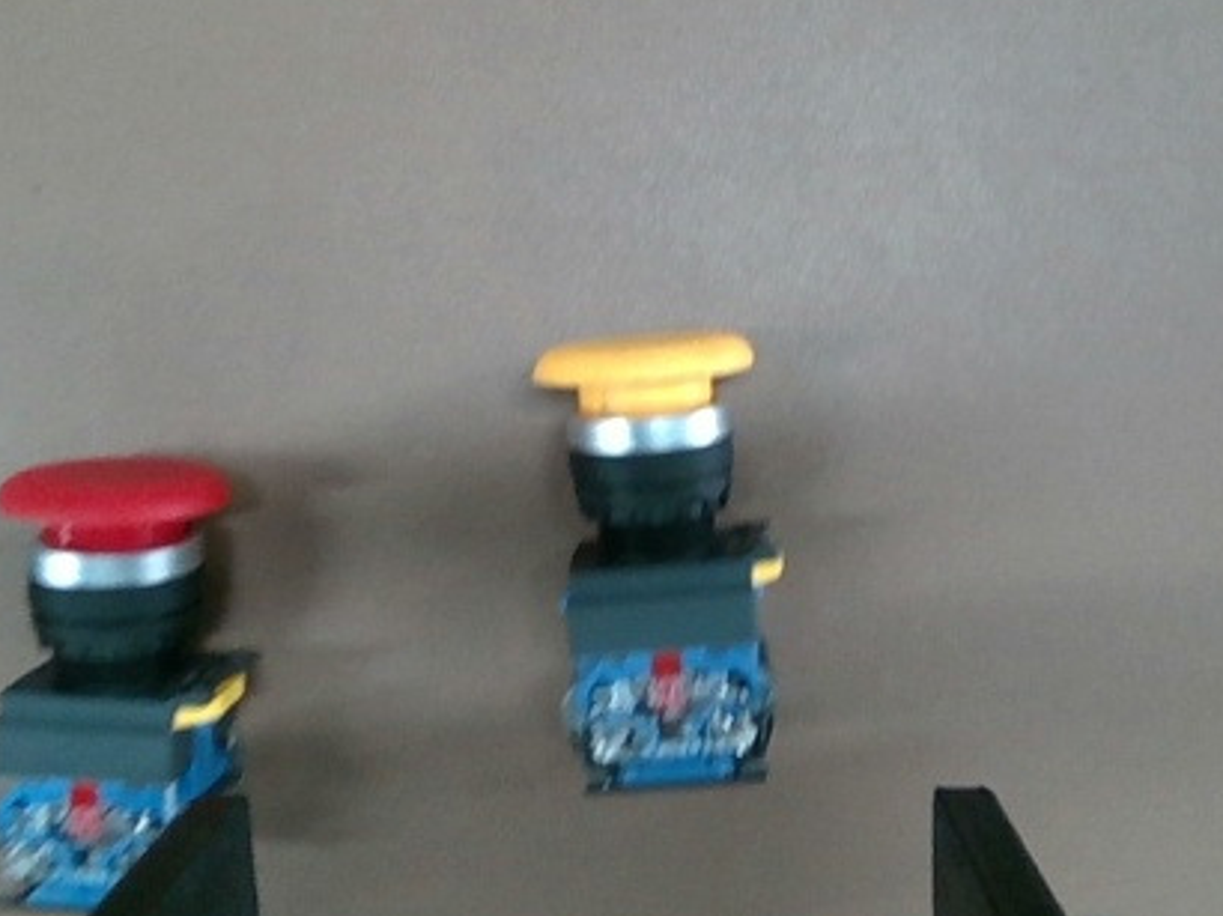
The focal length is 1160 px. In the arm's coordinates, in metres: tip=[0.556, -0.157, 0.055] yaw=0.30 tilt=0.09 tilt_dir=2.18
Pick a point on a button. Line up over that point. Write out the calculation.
Button: pixel (657, 568)
Going straight down, the gripper lands at: (611, 724)
Error right in the picture ≈ 0.009 m
Error up in the picture ≈ 0.028 m
Picture right, in the arm's axes = (cos(yaw), sin(yaw)) = (cos(0.30), sin(0.30)) = (0.955, 0.296)
Picture up, in the arm's axes = (-sin(yaw), cos(yaw)) = (-0.296, 0.955)
Move = error right · picture right + error up · picture up = 0.009 · (0.955, 0.296) + 0.028 · (-0.296, 0.955) = (0.000, 0.029) m
Goal = tip + move = (0.556, -0.157) + (0.000, 0.029) = (0.556, -0.128) m
Length of the move = √(0.000² + 0.029²) = 0.029 m
Lined up before moving (within 0.02 m)? 0.029 ≥ 0.02, so no
